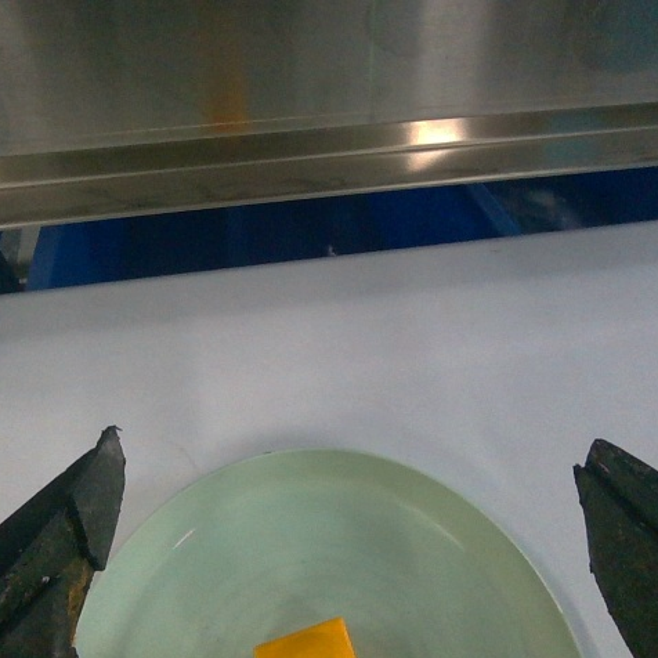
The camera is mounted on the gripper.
fingers to the green dish at (425,553) forward along the tool axis:
7.2cm
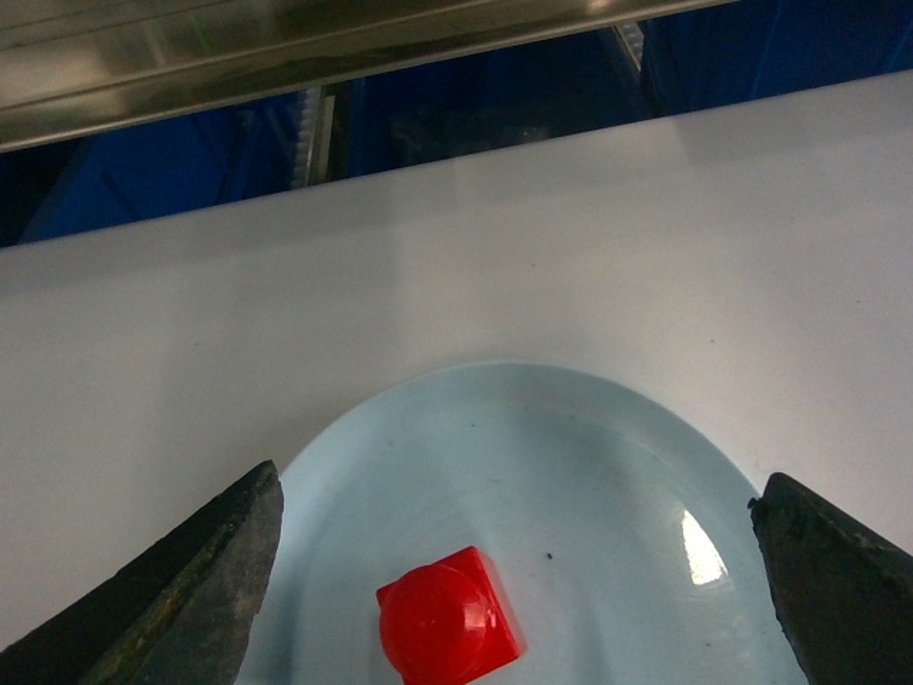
fingers to the red block at (444,620) forward along the tool axis:
2.6cm
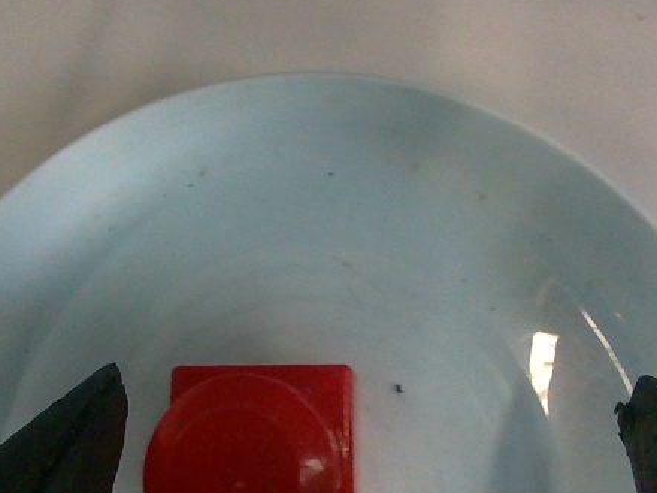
fingers to the pale blue plate forward along the tool axis:
4.9cm
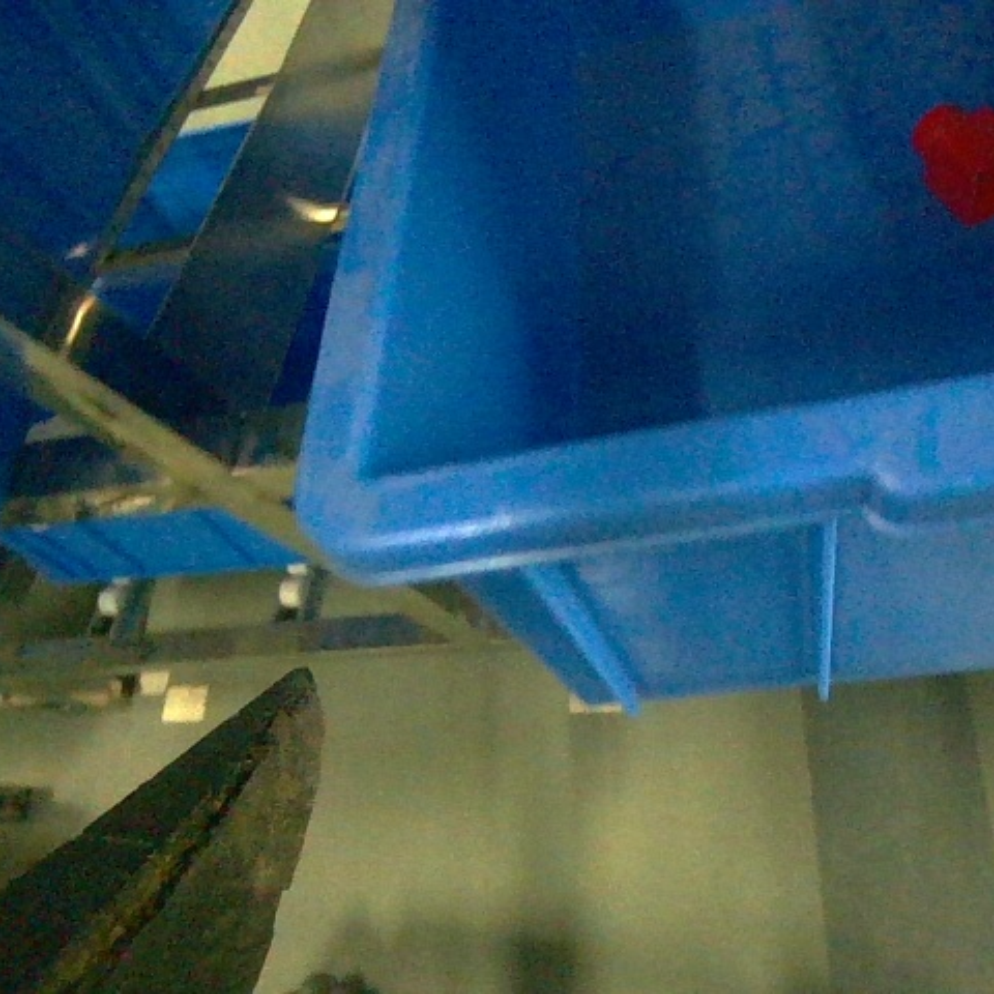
fingers to the red block forward along the tool axis:
33.1cm
